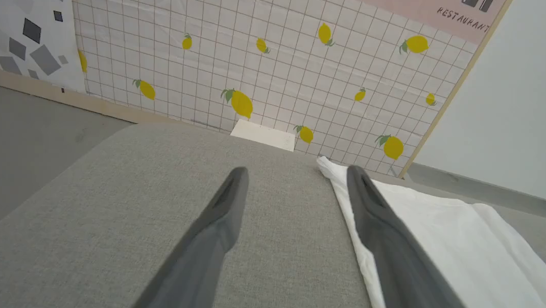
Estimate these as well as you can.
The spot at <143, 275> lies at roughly 21cm from the camera.
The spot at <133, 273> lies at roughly 21cm from the camera.
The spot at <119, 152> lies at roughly 36cm from the camera.
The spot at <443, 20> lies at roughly 71cm from the camera.
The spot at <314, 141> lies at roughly 97cm from the camera.
